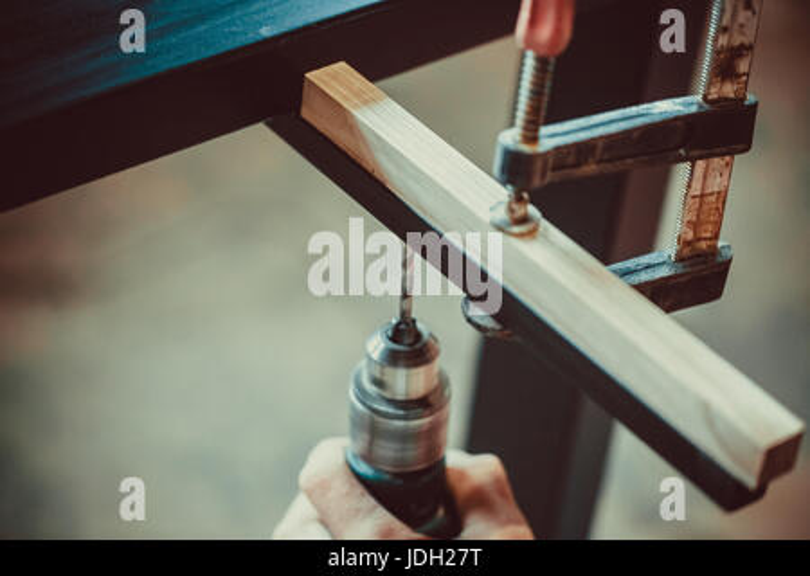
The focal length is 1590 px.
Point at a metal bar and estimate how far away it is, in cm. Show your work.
Position in the image: (632, 141)
Edge pixels: (499, 166), (755, 117)
Apparent span = sqrt((755 - 499)^2 + (166 - 117)^2) = 261 px
Physical span ≈ 12.0 cm
Distance from the camera = focal length * physical span / apparent span = 1590 * 12.0 / 261 = 73.1 cm
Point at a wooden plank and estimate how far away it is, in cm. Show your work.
Position in the image: (564, 287)
Edge pixels: (308, 78), (791, 467)
Apparent span = sqrt((791 - 308)^2 + (467 - 78)^2) = 620 px
Physical span ≈ 27.4 cm
Distance from the camera = focal length * physical span / apparent span = 1590 * 27.4 / 620 = 70.3 cm
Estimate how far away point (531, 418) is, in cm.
116.4
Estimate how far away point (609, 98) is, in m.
0.997
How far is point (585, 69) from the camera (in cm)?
100.3
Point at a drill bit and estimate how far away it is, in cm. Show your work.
Position in the image: (405, 303)
Edge pixels: (404, 344), (407, 245)
Apparent span = sqrt((407 - 404)^2 + (344 - 245)^2) = 99 px
Physical span ≈ 5.3 cm
Distance from the camera = focal length * physical span / apparent span = 1590 * 5.3 / 99 = 85.1 cm
